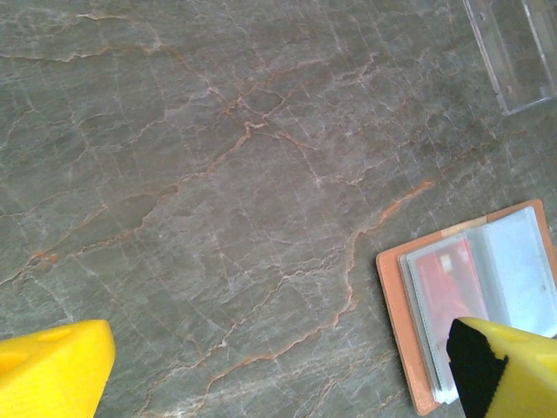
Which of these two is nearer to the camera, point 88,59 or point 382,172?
point 88,59

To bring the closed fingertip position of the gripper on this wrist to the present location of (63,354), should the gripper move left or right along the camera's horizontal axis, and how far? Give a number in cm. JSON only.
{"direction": "left", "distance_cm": 4.8}

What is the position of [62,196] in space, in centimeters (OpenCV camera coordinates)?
(-10.4, -0.7, 16.6)

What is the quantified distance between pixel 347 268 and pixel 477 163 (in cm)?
13.7

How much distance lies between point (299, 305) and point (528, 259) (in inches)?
7.13

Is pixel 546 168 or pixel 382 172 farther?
pixel 546 168

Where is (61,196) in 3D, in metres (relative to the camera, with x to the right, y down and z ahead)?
(-0.104, -0.007, 0.166)

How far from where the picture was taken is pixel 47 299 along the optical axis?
16.0cm

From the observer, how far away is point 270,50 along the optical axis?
21.0cm

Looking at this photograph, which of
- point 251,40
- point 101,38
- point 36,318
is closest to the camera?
point 36,318

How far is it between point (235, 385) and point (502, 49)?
12.69 inches

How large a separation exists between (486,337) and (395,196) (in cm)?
16.0

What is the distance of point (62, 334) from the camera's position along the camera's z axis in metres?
0.081

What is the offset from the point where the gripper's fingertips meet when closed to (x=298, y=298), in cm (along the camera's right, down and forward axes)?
(1.3, 1.7, 10.7)

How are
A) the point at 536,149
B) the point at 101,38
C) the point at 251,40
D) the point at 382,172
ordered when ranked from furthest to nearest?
the point at 536,149 > the point at 382,172 > the point at 251,40 > the point at 101,38

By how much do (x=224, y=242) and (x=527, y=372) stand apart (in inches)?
5.77

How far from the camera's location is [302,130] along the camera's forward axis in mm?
212

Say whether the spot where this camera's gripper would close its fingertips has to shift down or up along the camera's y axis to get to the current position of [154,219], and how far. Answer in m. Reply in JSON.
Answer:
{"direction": "up", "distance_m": 0.029}

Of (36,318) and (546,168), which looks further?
(546,168)

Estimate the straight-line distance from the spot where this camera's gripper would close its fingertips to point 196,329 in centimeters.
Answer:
10.1

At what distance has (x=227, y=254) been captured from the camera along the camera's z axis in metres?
0.189

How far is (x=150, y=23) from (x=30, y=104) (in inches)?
2.98

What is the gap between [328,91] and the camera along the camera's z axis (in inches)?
8.69

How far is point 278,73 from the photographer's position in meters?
0.211

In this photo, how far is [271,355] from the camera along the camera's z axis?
0.192 m

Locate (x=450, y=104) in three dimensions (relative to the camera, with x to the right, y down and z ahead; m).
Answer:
(0.132, -0.078, 0.254)

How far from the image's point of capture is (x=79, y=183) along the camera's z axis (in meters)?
0.169
